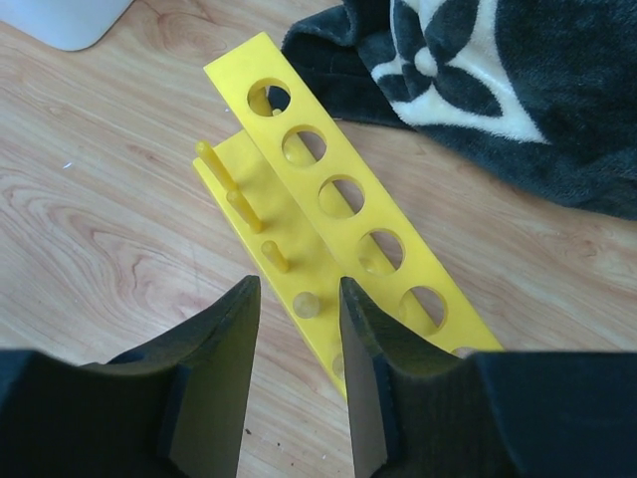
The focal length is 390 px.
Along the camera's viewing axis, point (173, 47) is 12.1 inches out.
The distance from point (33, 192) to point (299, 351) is 8.9 inches.
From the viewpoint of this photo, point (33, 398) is 1.4 inches away.
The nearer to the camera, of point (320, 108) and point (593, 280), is point (320, 108).
